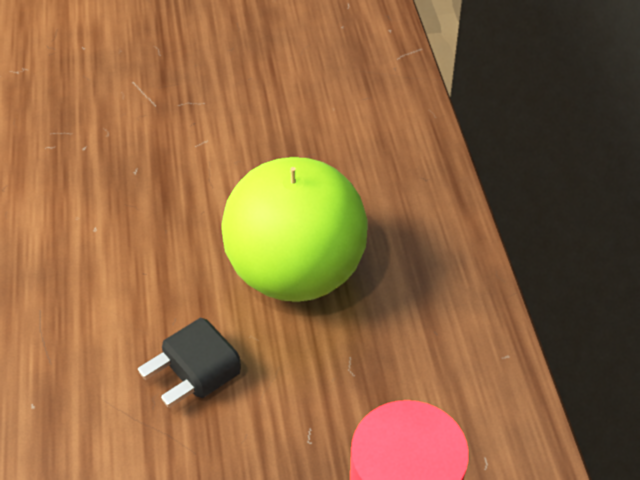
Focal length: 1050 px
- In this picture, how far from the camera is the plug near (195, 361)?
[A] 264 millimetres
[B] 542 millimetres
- [B] 542 millimetres
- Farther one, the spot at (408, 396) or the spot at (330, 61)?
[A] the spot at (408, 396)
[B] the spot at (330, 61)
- [B] the spot at (330, 61)
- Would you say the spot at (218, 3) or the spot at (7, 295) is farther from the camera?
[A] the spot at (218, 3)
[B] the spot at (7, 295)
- [A] the spot at (218, 3)
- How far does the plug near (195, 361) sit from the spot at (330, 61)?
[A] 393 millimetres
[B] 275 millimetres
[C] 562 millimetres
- [B] 275 millimetres
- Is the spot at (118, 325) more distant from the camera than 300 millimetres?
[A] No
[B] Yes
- [B] Yes
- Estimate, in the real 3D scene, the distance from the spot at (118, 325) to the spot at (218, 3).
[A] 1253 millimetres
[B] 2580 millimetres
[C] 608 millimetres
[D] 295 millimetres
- [D] 295 millimetres
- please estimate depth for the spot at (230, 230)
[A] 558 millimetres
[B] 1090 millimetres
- [A] 558 millimetres
